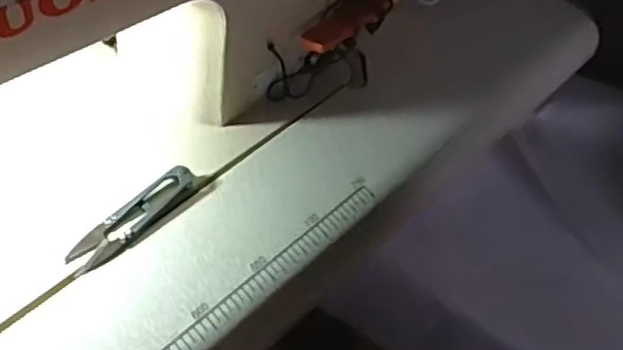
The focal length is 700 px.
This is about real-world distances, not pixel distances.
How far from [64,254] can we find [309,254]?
0.535ft

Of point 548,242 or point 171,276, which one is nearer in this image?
point 171,276

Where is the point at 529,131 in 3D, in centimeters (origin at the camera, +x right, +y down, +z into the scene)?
(23.0, -4.7, 77.0)

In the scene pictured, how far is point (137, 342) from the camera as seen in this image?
1.394ft

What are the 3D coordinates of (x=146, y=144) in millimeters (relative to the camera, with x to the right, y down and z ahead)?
(-123, -23, 511)

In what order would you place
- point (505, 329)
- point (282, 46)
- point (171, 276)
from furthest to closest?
point (505, 329), point (282, 46), point (171, 276)

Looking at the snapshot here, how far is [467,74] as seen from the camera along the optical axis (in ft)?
2.486

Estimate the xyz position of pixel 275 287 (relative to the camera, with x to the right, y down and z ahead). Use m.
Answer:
(-0.024, 0.074, 0.465)

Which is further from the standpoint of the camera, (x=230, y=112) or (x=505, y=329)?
(x=505, y=329)

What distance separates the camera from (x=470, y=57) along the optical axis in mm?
743

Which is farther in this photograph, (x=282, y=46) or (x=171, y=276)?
(x=282, y=46)

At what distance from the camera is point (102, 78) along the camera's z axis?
1.791 ft

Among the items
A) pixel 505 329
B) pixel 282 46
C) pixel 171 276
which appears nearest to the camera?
pixel 171 276

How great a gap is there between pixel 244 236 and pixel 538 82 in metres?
0.399

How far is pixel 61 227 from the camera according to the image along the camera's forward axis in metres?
0.464

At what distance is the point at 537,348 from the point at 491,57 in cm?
28.8

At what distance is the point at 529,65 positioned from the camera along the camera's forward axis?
0.726 m

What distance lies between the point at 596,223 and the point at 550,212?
0.144 feet

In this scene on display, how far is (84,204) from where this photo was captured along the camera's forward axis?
18.80 inches

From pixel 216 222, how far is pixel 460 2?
1.249ft

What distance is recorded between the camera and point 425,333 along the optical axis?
78.2cm

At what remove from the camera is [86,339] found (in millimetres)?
418

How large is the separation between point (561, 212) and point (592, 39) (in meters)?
0.180
